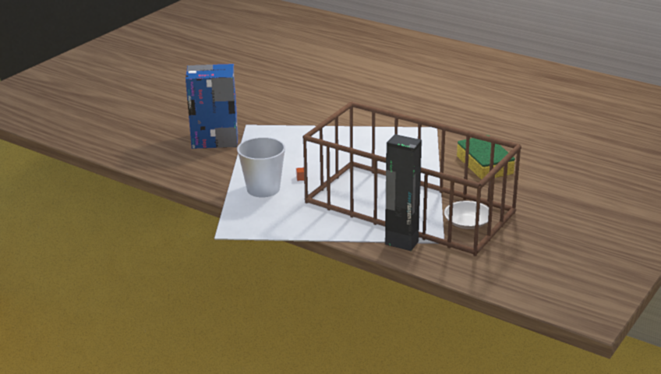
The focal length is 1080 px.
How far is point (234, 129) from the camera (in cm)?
219.8
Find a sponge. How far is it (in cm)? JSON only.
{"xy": [483, 157], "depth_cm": 209.3}
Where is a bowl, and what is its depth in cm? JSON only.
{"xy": [467, 214], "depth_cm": 196.3}
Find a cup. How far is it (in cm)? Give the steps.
Location: (262, 165)
Opposite edges: (261, 137), (261, 196)
Apparent span = 196 - 137 = 59 px
Physical span ≈ 11.7 cm
Depth = focal length · physical span / apparent span = 1080 · 11.7 / 59 = 214.2 cm
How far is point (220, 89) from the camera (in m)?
2.15
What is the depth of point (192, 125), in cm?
218.8
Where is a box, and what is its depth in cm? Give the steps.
Location: (212, 106)
Opposite edges: (209, 65), (214, 147)
Apparent span = √((214 - 209)² + (147 - 65)²) = 82 px
Physical span ≈ 16.9 cm
Depth = focal length · physical span / apparent span = 1080 · 16.9 / 82 = 222.6 cm
